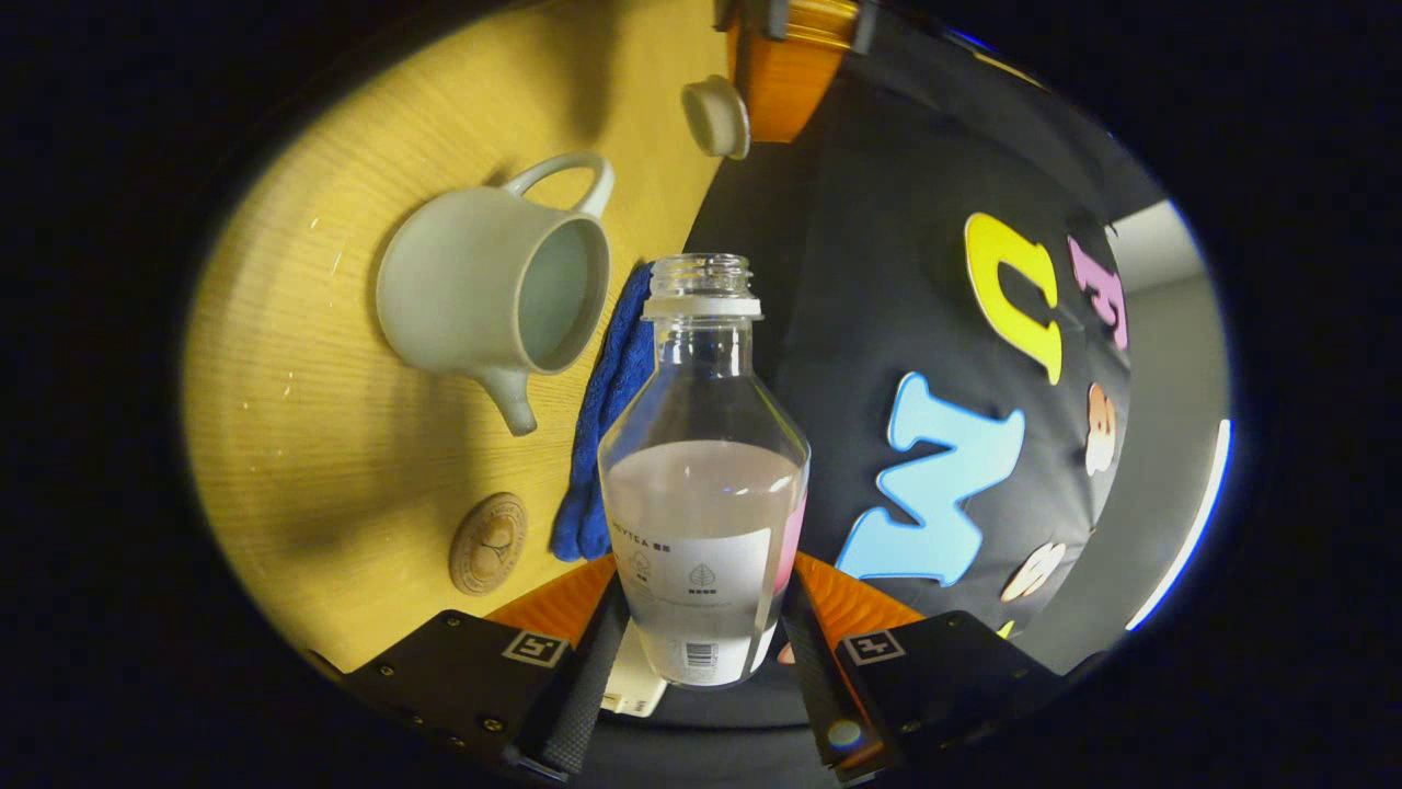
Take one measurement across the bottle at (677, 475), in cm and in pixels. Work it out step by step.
Physical size ≈ 5.8 cm
Edges: (600, 491), (809, 450)
Size in the image = sqrt((809 - 600)^2 + (491 - 450)^2) = 213 px
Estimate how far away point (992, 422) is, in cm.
42.3
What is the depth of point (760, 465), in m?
0.083
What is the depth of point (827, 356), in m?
0.433
